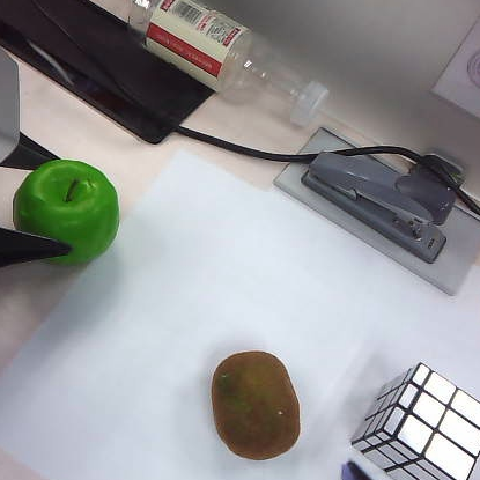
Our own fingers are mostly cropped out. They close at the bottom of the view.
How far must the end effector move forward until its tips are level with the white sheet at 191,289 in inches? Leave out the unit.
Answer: 11.7
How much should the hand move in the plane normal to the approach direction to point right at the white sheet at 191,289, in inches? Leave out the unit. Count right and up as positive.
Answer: [+0.3, -6.4]
